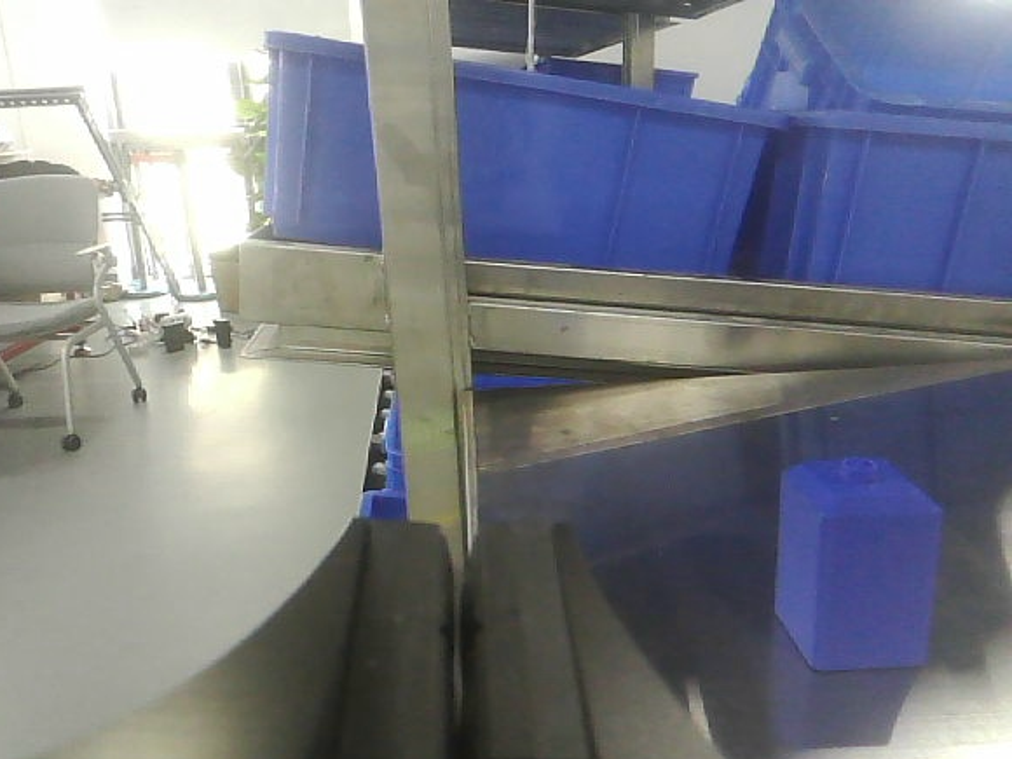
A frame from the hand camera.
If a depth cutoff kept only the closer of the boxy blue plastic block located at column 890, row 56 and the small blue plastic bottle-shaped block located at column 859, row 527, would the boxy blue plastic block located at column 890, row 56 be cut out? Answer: Yes
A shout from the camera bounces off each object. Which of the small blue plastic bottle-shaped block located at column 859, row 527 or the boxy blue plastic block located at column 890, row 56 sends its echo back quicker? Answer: The small blue plastic bottle-shaped block
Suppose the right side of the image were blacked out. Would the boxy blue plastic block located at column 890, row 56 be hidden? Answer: Yes
